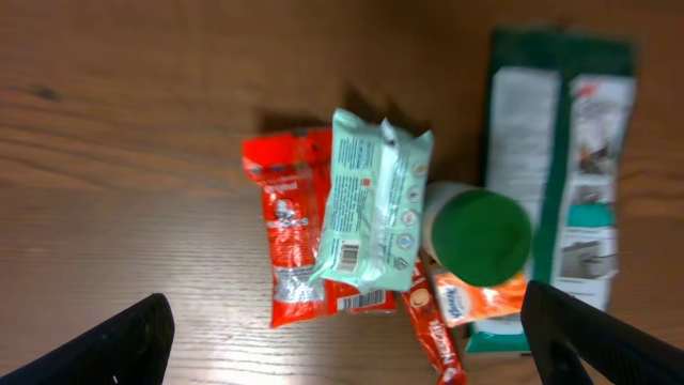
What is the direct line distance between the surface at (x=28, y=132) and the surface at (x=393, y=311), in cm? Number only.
34.1
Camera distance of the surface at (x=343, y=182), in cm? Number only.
25.6
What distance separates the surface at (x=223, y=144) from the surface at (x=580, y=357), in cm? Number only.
27.0
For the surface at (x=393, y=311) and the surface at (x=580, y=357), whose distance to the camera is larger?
surface at (x=393, y=311)
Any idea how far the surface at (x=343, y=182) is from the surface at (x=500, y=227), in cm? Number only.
11.3
